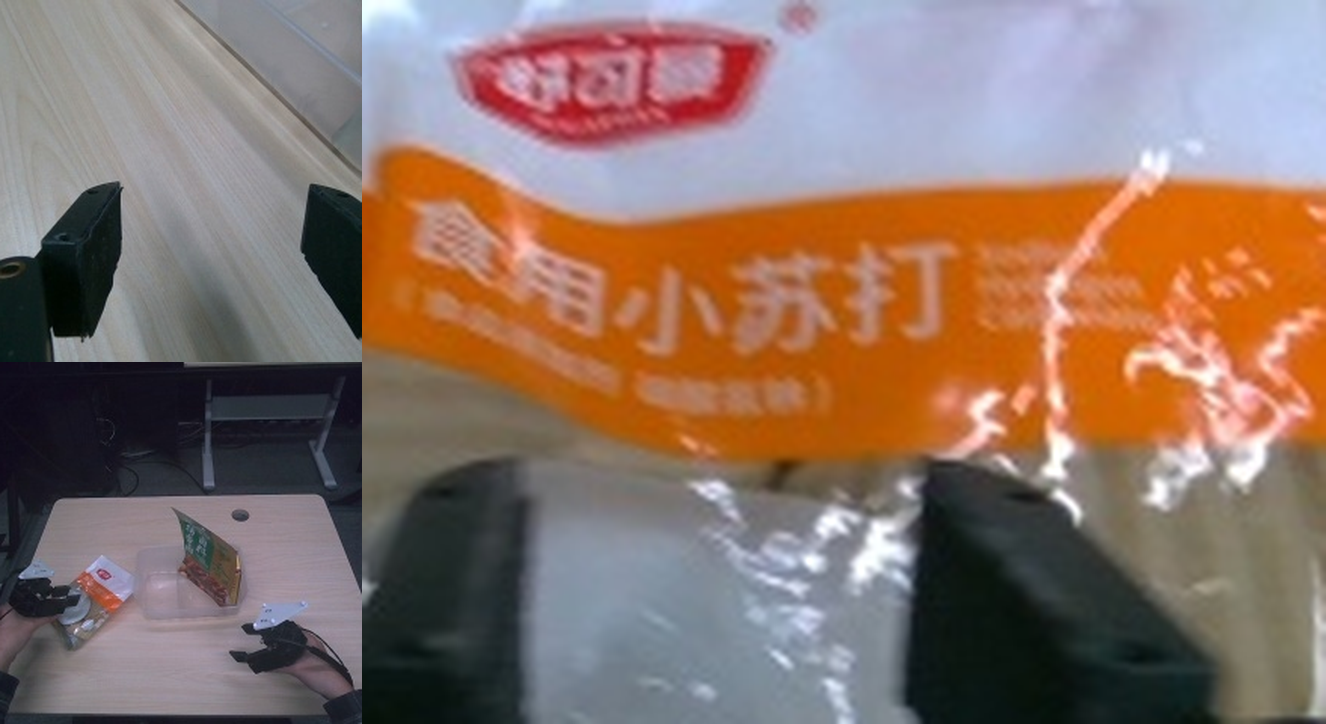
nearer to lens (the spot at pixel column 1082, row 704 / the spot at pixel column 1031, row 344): The spot at pixel column 1082, row 704.
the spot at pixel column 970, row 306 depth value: 0.17m.
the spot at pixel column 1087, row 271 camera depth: 0.17m.
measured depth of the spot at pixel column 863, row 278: 0.17m.
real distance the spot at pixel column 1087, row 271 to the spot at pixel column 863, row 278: 0.03m.
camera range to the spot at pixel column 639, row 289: 0.16m.
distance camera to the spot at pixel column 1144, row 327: 0.17m.
